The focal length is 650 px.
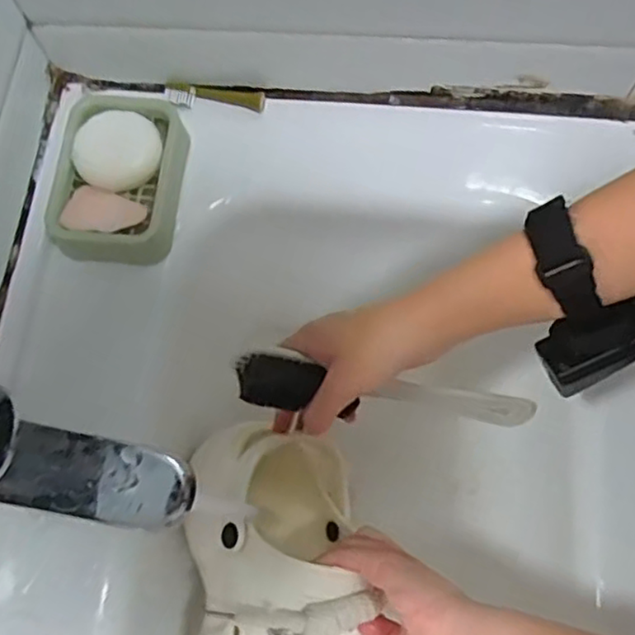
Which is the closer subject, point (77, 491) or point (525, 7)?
point (77, 491)

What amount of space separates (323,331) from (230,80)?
0.235 m

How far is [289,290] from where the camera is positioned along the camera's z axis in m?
0.513

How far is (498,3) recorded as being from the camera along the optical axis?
448 millimetres

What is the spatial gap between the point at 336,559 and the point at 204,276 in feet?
0.762

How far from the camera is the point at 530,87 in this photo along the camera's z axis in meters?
0.499

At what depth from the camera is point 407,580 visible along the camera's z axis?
352 mm

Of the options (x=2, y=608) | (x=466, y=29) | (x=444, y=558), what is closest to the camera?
(x=2, y=608)

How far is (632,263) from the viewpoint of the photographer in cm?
33.0

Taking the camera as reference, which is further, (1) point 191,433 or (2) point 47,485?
(1) point 191,433

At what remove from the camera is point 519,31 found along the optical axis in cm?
45.7

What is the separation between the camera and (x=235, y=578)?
1.341ft

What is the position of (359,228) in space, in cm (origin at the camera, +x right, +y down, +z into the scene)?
(3.4, -7.1, 51.5)

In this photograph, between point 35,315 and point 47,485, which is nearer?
point 47,485

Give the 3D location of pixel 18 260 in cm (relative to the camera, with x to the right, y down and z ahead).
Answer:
(-21.6, -4.1, 47.1)

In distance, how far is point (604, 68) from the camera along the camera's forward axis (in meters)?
0.475

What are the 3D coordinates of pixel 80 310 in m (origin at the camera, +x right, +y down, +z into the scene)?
(-0.173, -0.005, 0.476)

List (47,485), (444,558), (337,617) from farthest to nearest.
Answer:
(444,558) > (337,617) > (47,485)

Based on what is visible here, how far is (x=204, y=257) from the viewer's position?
50.6 cm

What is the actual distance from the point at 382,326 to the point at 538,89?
257mm

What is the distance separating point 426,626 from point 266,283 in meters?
0.277

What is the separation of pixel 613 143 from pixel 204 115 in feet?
1.065

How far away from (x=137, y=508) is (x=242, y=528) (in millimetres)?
128
